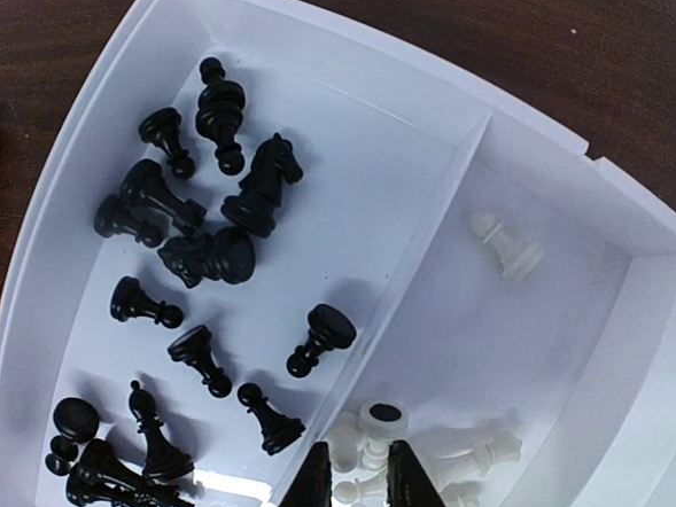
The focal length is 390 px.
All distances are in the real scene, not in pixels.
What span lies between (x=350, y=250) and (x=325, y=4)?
9.6 cm

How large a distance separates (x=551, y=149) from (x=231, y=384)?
119 mm

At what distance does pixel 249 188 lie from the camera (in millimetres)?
114

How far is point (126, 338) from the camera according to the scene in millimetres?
126

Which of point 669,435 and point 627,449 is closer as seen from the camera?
point 627,449

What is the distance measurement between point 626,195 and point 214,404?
143 millimetres

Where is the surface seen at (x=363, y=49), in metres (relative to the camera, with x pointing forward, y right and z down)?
(0.089, 0.006, -0.052)

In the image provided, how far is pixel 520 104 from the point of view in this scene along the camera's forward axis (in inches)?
3.29

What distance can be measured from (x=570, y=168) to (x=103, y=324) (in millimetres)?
162

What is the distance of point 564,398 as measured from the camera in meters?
0.118

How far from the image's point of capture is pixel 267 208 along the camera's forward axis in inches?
4.47

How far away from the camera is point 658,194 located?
0.393 ft

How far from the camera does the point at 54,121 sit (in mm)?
134

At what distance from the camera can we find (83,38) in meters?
0.135

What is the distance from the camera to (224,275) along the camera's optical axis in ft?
0.364

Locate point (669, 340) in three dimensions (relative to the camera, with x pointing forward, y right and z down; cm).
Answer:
(8.7, 10.1, 2.7)

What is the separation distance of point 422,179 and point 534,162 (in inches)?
1.43

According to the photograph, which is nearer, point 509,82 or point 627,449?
point 627,449

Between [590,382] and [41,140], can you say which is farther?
[41,140]

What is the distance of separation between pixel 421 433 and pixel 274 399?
0.166ft

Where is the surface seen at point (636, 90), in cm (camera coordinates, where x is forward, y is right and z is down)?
(12.1, 12.6, -7.0)
